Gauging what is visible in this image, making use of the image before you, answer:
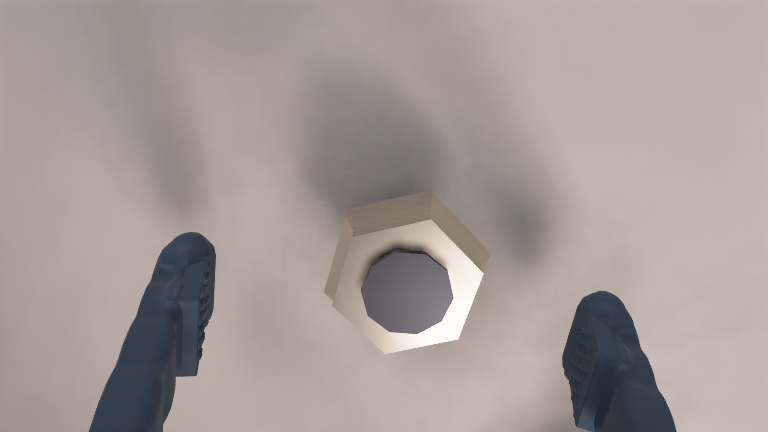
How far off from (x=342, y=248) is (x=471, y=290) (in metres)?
0.042

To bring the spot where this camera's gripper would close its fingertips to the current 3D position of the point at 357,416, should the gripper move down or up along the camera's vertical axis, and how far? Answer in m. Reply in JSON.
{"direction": "down", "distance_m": 0.064}

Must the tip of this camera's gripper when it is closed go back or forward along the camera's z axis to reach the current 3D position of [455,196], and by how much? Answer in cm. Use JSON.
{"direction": "forward", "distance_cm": 2.1}

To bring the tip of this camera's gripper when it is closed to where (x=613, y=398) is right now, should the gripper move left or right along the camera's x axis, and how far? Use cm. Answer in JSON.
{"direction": "right", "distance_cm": 5.8}

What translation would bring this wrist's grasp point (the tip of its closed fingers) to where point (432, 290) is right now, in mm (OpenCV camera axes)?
(11, -8, -28)

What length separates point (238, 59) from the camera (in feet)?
0.590

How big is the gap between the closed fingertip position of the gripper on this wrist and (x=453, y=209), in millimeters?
47

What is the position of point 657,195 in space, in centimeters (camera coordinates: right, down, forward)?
(10.9, -0.8, 19.4)

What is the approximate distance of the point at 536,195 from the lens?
0.638 feet

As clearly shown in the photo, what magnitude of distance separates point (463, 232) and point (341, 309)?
0.045 metres

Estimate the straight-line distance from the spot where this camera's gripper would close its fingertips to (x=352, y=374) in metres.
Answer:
0.066

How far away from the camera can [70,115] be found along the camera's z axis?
0.187 metres

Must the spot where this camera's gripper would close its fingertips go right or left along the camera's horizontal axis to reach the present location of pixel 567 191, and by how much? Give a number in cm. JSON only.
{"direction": "right", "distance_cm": 6.9}

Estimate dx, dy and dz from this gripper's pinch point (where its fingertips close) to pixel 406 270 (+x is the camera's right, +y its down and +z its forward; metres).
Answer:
(0.003, -0.014, -0.030)

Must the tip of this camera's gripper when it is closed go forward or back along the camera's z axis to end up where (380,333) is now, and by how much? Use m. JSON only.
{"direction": "back", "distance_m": 0.020}

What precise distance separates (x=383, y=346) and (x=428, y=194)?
51 millimetres

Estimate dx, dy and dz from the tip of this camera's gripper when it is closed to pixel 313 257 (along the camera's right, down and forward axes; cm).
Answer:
(-3.3, -1.3, 3.0)

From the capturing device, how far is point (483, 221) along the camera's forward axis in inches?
7.80

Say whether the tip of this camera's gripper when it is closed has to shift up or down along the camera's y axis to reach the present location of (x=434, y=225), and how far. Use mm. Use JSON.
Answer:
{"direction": "up", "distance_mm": 28}

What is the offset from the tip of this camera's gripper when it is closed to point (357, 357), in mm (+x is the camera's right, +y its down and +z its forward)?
(-16, 33, 45)
